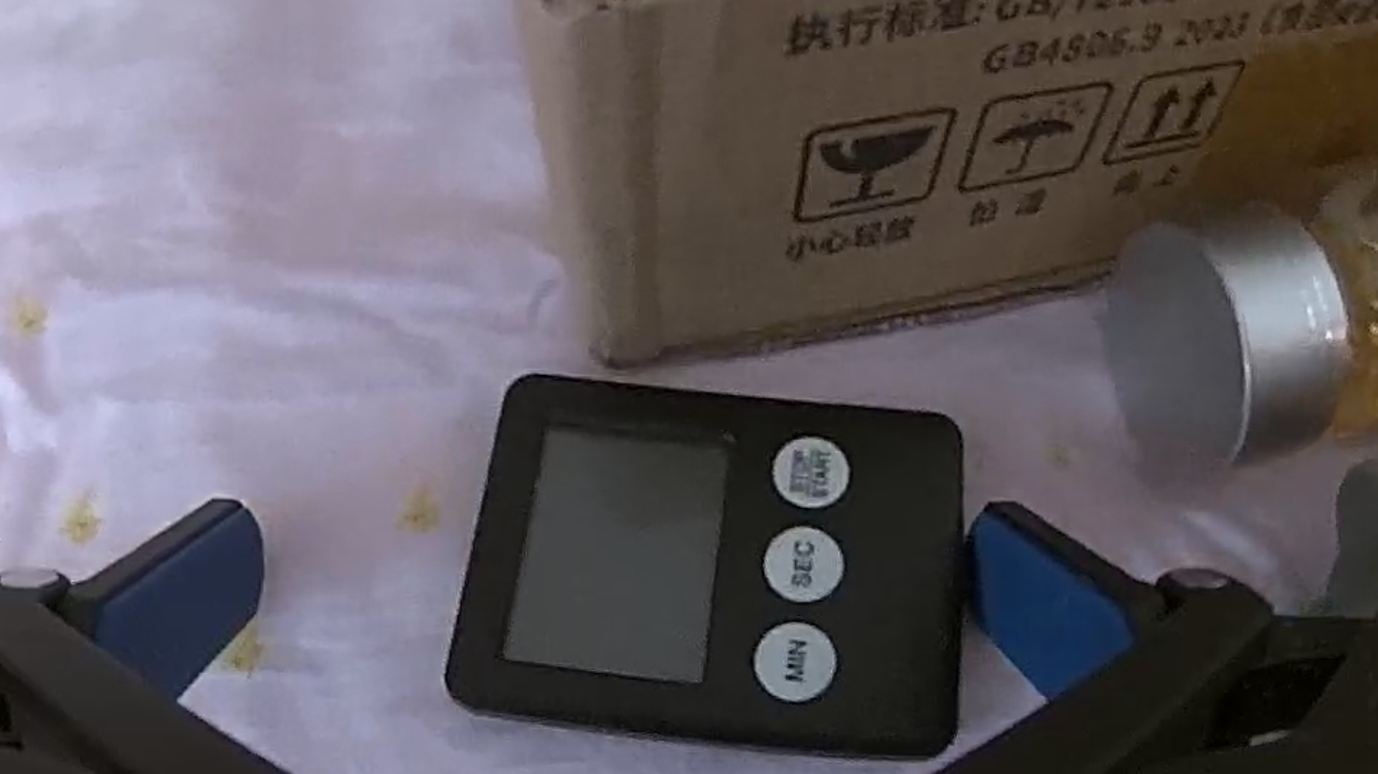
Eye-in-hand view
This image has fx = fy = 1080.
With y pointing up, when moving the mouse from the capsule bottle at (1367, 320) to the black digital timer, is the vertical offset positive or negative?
negative

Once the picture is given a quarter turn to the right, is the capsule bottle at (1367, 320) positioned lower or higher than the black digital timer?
lower

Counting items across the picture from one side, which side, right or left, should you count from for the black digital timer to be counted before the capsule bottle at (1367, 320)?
left

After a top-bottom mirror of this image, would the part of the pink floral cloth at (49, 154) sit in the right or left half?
left

